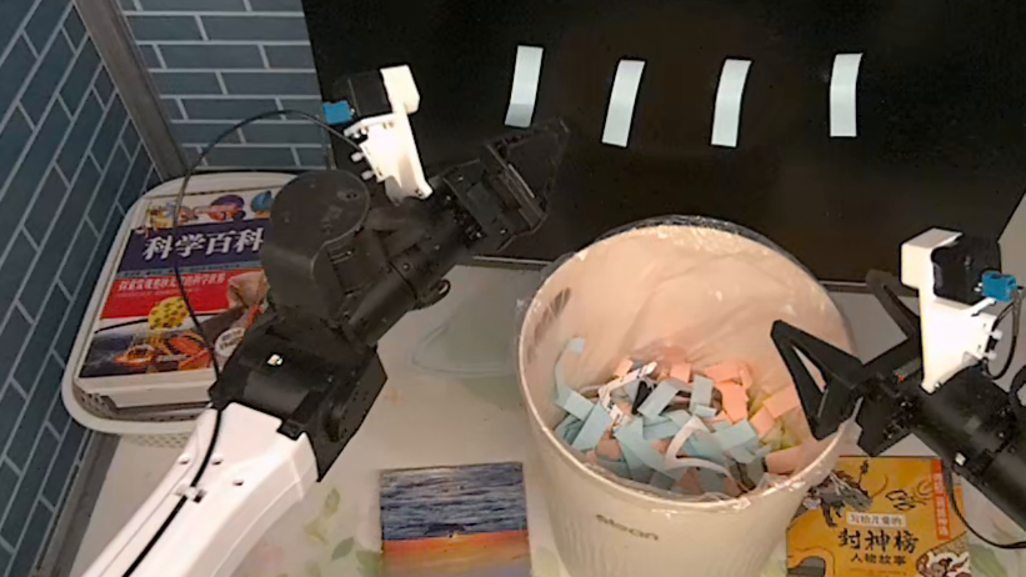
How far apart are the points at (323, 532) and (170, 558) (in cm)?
48.6
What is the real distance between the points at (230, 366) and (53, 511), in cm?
58.9
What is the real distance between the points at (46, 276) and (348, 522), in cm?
40.6
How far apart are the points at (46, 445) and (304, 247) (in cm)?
62.6
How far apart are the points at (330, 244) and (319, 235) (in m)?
0.010
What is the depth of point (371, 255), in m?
0.553
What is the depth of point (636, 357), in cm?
90.3
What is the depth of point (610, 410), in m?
0.865
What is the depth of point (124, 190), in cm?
111.7
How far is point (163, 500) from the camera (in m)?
0.479
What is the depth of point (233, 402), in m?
0.525
